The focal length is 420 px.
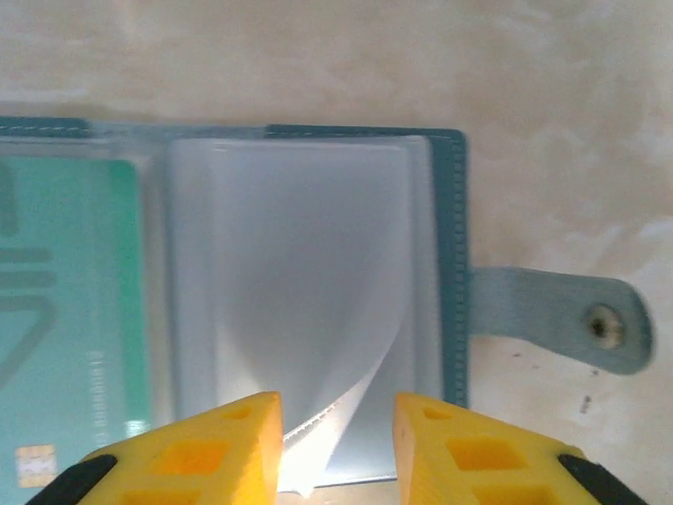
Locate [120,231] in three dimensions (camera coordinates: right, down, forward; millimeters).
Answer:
(-53, -6, 100)

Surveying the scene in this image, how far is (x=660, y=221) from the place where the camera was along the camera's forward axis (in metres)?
0.144

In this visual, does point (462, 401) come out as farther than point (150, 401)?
Yes

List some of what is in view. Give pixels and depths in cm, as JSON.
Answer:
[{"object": "teal card", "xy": [63, 295], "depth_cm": 9.9}]

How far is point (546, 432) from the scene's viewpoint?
0.140 meters

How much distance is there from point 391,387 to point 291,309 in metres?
0.040

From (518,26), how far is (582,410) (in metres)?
0.129

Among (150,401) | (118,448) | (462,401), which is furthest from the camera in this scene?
(462,401)

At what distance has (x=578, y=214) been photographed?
0.448 feet

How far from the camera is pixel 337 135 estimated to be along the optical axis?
0.118 meters

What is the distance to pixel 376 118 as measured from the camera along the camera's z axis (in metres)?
0.121

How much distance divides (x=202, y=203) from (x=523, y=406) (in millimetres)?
120

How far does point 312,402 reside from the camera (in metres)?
0.118

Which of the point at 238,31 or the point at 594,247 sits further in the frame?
the point at 594,247

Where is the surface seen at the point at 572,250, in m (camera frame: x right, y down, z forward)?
(0.079, -0.002, 0.137)

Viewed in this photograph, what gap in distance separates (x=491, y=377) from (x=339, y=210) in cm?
7.4

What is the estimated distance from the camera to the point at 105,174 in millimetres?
99

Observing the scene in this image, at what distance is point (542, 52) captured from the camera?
13.0cm
